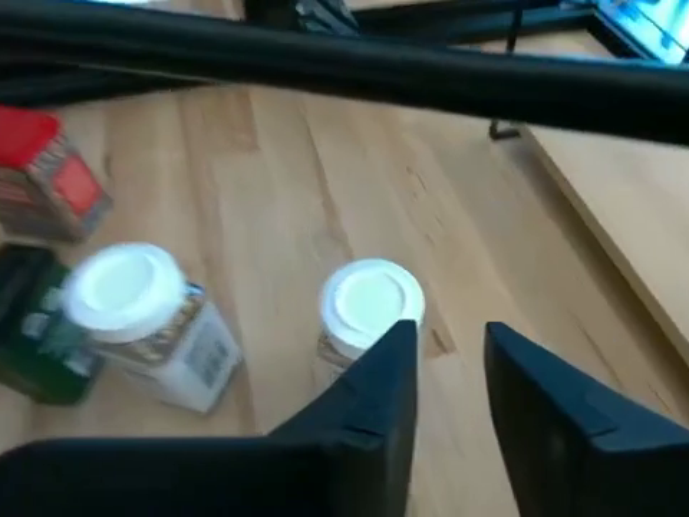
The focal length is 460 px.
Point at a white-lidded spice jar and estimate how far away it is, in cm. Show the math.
Position in the image: (147, 313)
Endpoints: (117, 365), (197, 285)
Apparent size = √((197 - 117)² + (365 - 285)²) = 113 px
Physical size ≈ 5.1 cm
Depth = focal length · physical size / apparent size = 460 · 5.1 / 113 = 20.8 cm
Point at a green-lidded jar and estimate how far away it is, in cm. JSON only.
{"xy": [9, 336], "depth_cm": 21.7}
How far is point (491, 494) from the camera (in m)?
0.257
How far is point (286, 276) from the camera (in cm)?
33.3
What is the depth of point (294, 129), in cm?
42.5
